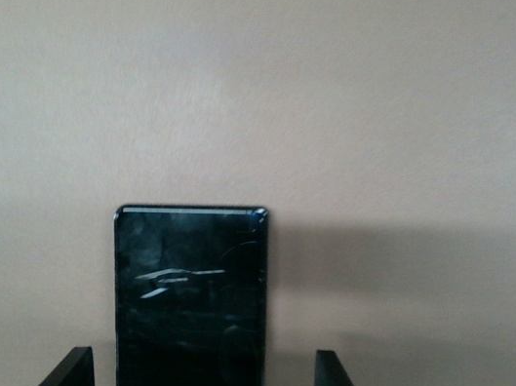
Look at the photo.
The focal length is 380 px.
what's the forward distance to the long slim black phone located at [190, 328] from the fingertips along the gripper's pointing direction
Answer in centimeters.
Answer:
Looks like 1.9 cm.
